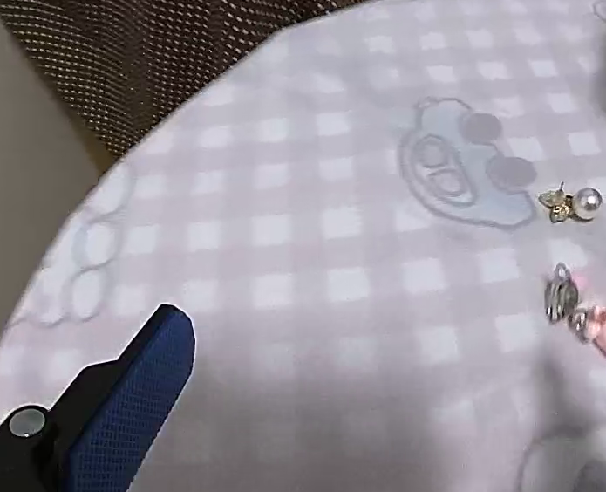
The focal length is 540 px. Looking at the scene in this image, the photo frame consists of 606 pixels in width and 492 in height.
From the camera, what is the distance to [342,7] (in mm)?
568

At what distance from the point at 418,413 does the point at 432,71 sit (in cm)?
14.6

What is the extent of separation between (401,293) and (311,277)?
29 mm

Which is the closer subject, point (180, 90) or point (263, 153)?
point (263, 153)

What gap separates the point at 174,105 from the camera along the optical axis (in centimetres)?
71.7

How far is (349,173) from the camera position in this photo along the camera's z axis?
0.193 meters

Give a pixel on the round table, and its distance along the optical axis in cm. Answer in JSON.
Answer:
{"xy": [318, 210], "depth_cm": 18.5}

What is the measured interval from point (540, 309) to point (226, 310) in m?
0.097

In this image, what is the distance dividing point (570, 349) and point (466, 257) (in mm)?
45

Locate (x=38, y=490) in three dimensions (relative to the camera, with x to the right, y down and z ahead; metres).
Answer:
(-0.038, 0.035, 0.063)

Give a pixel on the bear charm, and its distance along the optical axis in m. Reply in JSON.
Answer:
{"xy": [590, 325], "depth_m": 0.145}

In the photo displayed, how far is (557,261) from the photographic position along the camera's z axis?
0.526 ft

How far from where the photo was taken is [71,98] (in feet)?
2.533

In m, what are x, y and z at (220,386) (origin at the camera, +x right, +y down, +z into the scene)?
(-0.025, 0.042, 0.155)

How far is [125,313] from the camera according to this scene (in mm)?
173

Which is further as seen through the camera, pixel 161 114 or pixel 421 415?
pixel 161 114

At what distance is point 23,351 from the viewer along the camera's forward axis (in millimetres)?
169

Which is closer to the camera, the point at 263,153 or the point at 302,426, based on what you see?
the point at 302,426

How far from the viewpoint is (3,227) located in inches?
28.21
